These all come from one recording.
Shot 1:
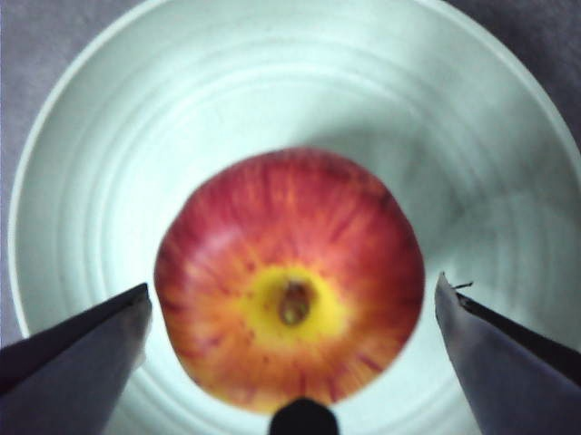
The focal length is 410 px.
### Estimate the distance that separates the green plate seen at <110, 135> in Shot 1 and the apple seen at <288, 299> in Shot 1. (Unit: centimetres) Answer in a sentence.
The 3D distance between the green plate seen at <110, 135> in Shot 1 and the apple seen at <288, 299> in Shot 1 comes to 10.1 cm.

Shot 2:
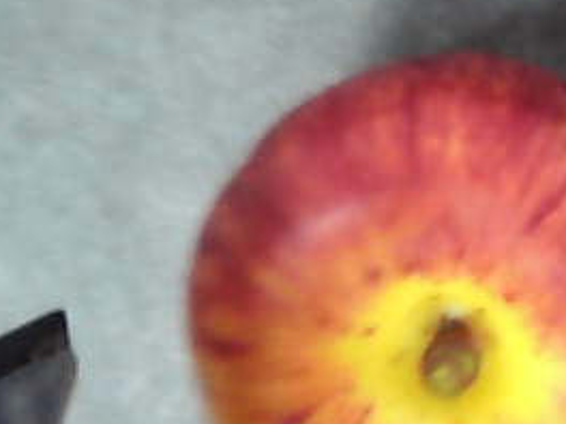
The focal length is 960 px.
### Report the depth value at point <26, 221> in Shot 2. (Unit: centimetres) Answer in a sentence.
Relative to the camera, point <26, 221> in Shot 2 sits at a depth of 20.2 cm.

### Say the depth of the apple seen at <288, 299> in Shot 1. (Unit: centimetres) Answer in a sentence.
From the look of it, the apple seen at <288, 299> in Shot 1 is 9.4 cm from the camera.

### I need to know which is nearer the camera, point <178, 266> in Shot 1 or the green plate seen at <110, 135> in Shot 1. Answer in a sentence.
Measured from the camera, the closer of point <178, 266> in Shot 1 and the green plate seen at <110, 135> in Shot 1 is point <178, 266> in Shot 1.

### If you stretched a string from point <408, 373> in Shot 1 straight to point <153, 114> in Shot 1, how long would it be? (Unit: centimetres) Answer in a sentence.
A straight line from point <408, 373> in Shot 1 to point <153, 114> in Shot 1 would be 13.6 cm long.

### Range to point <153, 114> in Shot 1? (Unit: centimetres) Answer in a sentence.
Point <153, 114> in Shot 1 sits 15.3 cm from the camera.

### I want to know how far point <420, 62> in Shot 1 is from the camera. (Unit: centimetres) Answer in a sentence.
Looking through the camera, point <420, 62> in Shot 1 is about 13.0 cm away.

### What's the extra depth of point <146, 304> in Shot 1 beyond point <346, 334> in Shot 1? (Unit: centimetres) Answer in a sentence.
Along the optical axis, point <146, 304> in Shot 1 lies beyond point <346, 334> in Shot 1 by 3.0 cm.

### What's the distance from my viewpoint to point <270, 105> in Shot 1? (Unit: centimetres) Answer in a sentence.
The camera sees point <270, 105> in Shot 1 at a depth of 15.2 cm.

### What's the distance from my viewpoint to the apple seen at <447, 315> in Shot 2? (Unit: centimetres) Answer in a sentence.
Seen from the camera, the apple seen at <447, 315> in Shot 2 lies at a depth of 12.1 cm.

